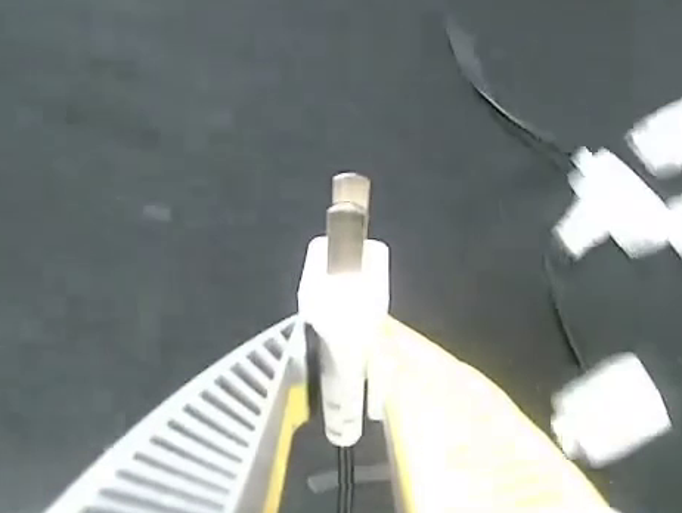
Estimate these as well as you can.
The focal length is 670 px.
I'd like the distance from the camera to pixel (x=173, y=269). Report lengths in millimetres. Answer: It's roughly 343 mm from the lens.
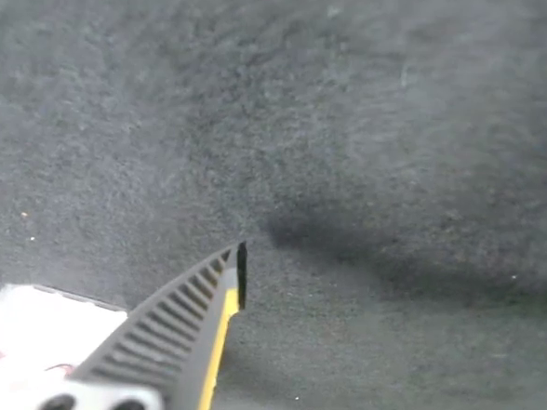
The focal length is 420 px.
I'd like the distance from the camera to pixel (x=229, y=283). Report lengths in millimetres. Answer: It's roughly 115 mm from the lens.
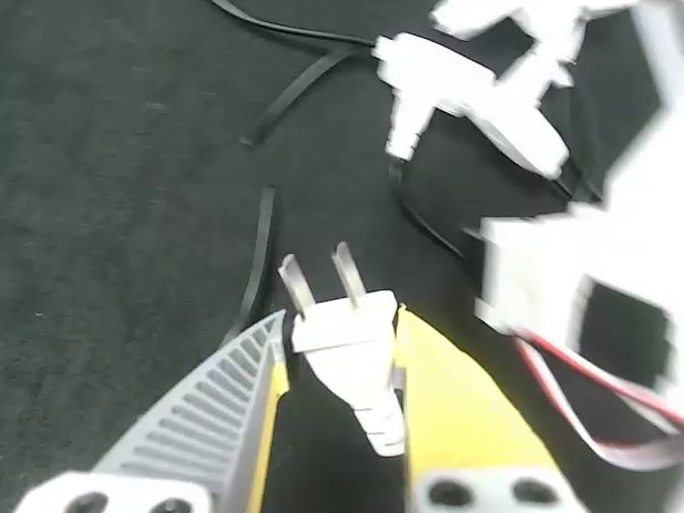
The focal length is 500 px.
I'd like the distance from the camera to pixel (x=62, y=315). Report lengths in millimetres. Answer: It's roughly 249 mm from the lens.
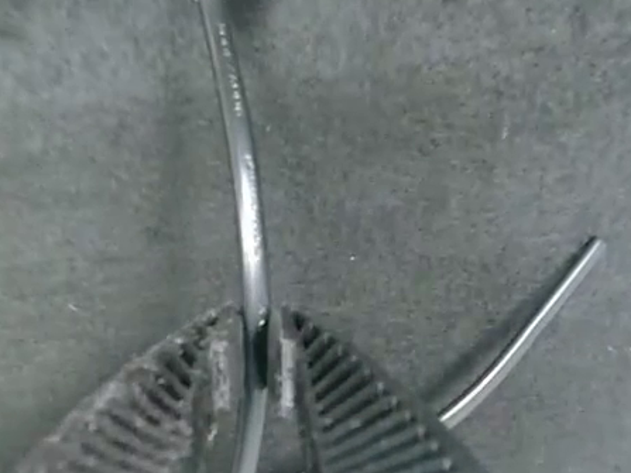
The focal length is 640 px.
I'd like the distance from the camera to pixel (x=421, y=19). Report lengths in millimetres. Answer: It's roughly 164 mm from the lens.
